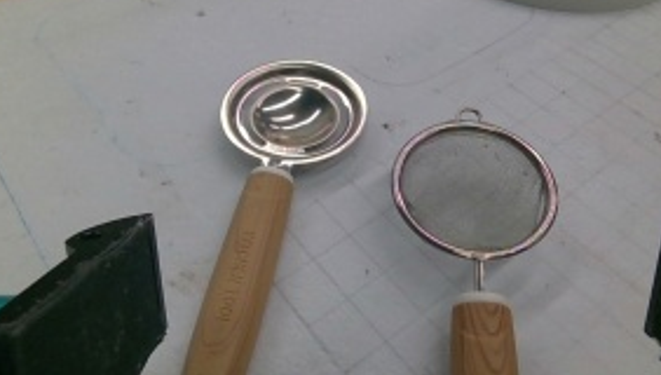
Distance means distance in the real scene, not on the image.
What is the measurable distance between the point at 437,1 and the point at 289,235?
210 millimetres

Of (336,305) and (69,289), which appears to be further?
(336,305)

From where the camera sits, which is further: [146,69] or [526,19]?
[526,19]

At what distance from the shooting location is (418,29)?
325 millimetres

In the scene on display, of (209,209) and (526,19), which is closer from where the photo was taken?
(209,209)

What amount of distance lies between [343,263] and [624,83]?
20.6 centimetres

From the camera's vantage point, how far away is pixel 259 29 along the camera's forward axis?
0.325m

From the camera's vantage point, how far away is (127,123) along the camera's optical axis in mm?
273

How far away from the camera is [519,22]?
33.1cm

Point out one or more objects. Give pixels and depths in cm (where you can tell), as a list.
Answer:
- small mesh strainer (472, 183)
- egg separator (291, 113): 25.8 cm

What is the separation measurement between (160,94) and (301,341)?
0.545 ft

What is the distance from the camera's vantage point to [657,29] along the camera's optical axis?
1.068ft

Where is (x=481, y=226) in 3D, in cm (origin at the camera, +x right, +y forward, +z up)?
(6.9, 22.8, -1.8)

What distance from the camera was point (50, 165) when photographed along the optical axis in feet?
0.833

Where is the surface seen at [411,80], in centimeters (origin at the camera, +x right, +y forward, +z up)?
(4.7, 29.2, 6.1)

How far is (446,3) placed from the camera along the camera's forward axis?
34.4cm

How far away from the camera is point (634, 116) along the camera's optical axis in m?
0.273

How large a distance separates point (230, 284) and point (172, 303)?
33mm
